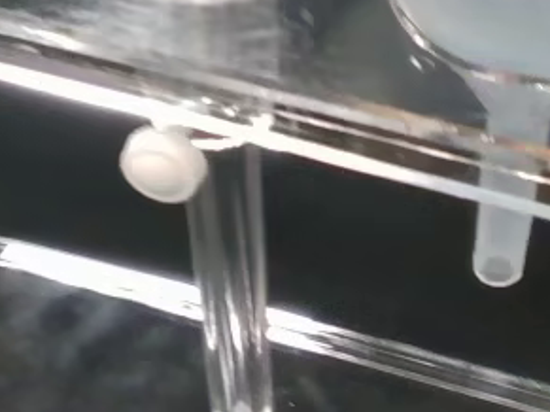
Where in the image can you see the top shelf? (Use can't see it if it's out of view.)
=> column 309, row 103
